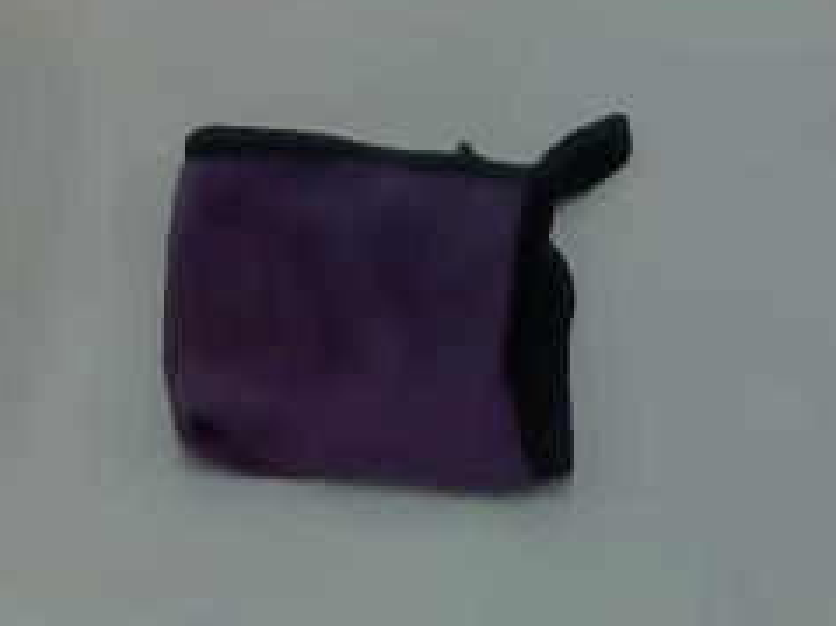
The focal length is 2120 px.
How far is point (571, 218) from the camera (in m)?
0.617
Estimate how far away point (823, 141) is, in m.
0.634
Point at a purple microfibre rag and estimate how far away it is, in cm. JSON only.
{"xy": [372, 306], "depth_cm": 57.2}
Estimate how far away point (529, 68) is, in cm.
64.5
